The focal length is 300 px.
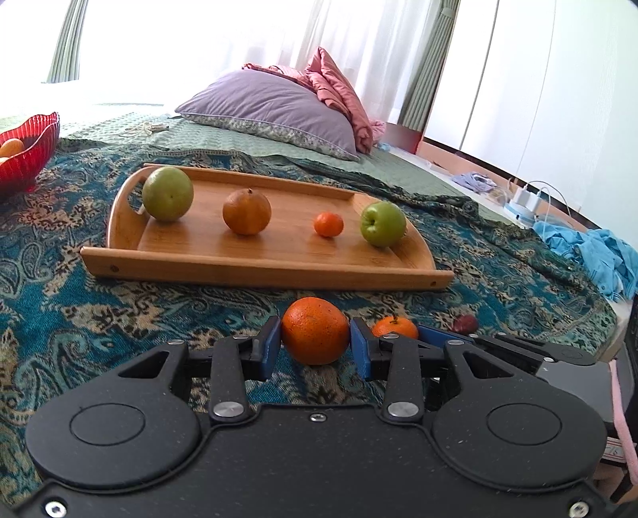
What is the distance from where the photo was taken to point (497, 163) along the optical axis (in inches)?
47.51

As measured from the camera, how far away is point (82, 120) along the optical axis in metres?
0.754

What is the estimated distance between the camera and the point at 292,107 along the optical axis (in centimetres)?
95.0

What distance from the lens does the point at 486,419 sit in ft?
0.167

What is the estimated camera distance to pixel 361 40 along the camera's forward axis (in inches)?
58.21

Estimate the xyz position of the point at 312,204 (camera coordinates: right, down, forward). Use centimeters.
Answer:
(-0.7, -7.1, 45.1)

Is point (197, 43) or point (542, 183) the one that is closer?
point (542, 183)

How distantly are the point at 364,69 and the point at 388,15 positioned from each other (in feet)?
1.424

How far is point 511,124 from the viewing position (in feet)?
3.617

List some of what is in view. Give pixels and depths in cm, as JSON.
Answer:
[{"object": "wooden tray", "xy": [259, 271], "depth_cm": 24.1}]

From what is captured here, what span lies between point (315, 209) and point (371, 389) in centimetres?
29.3

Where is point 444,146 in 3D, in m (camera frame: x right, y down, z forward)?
(0.748, -0.620, 1.571)

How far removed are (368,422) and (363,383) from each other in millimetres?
142

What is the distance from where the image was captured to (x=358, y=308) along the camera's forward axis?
26.6 centimetres

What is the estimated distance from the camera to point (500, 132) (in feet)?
3.822

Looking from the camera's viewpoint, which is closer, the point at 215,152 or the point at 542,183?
the point at 215,152

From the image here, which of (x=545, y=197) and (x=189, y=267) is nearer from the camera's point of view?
(x=189, y=267)

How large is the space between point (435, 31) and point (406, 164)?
3.897ft
